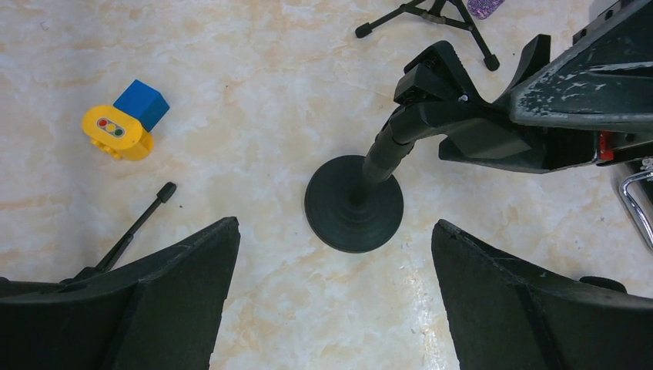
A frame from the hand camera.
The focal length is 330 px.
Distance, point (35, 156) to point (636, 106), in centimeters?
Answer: Roughly 49.0 cm in a straight line.
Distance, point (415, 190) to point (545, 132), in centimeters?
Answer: Roughly 17.1 cm in a straight line.
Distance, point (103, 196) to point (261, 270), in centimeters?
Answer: Roughly 18.4 cm in a straight line.
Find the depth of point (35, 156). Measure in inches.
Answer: 13.8 in, roughly.
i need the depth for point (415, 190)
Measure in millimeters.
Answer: 389 mm or so.
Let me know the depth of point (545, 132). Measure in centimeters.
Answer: About 23.2 cm from the camera.
